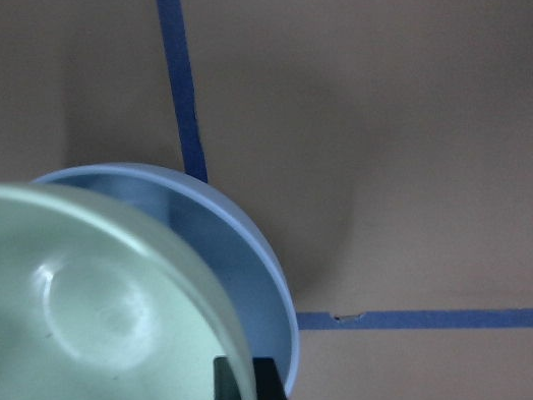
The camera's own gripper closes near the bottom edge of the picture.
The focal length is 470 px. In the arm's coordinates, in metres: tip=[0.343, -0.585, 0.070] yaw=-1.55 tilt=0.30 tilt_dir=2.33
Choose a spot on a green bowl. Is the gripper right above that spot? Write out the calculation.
Green bowl: at (52, 321)
Going straight down, the gripper lands at: (268, 287)
Gap right in the picture ≈ -0.086 m
Gap up in the picture ≈ 0.002 m
Picture right, in the arm's axes = (cos(yaw), sin(yaw)) = (cos(-1.55), sin(-1.55)) = (0.021, -1.000)
Picture up, in the arm's axes = (-sin(yaw), cos(yaw)) = (1.000, 0.021)
Move = gap right × picture right + gap up × picture up = -0.086 × (0.021, -1.000) + 0.002 × (1.000, 0.021) = (0.000, 0.086) m
Target = tip + move = (0.343, -0.585) + (0.000, 0.086) = (0.343, -0.499) m
Distance to move = √(0.000² + 0.086²) = 0.086 m
Lined up (within 0.02 m)? 0.086 ≥ 0.02, so no
